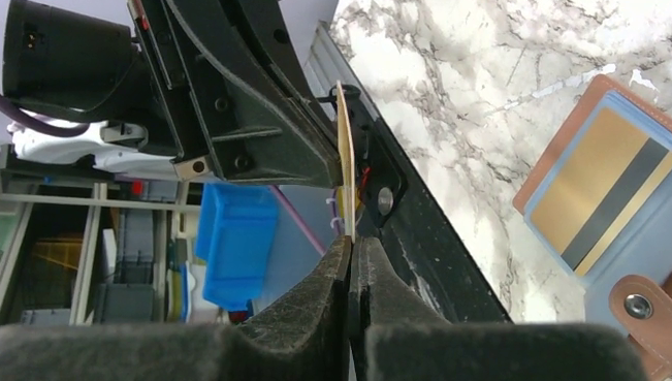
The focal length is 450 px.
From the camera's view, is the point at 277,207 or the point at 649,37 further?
the point at 277,207

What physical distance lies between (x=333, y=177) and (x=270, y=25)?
86 millimetres

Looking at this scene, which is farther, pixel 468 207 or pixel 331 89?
pixel 331 89

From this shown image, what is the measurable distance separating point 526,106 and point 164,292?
241.9cm

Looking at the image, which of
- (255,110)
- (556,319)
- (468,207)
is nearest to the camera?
(255,110)

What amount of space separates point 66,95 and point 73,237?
2.624 metres

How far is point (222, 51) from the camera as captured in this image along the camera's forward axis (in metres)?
0.200

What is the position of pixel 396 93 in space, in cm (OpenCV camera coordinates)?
(6.7, -10.5, 48.2)

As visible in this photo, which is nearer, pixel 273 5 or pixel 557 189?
pixel 273 5

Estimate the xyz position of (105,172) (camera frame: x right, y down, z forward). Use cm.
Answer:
(-30.1, -2.3, 61.5)

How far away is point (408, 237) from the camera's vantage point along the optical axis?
0.445m

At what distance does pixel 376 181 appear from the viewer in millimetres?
500

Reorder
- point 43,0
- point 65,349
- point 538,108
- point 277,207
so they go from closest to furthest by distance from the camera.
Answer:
point 65,349 → point 538,108 → point 43,0 → point 277,207

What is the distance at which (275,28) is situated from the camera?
0.214 metres

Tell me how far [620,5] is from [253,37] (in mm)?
212

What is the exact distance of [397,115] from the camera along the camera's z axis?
1.561ft

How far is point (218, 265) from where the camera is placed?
0.848 metres

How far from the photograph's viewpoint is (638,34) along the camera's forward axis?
235 millimetres

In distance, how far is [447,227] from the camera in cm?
38.7

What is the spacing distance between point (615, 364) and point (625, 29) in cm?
27.9

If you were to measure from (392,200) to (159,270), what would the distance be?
7.566ft

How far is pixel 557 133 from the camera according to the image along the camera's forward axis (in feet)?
0.898

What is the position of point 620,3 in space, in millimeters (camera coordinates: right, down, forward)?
(167, -110, 246)
